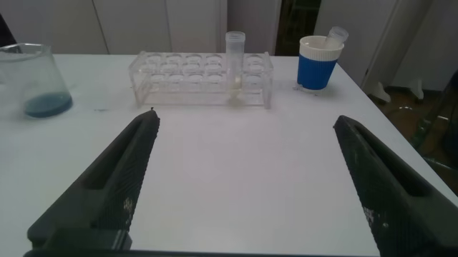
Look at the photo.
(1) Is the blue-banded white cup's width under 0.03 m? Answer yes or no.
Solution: No.
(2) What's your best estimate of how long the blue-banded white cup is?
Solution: 0.102 m.
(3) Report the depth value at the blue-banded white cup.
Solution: 0.407 m.
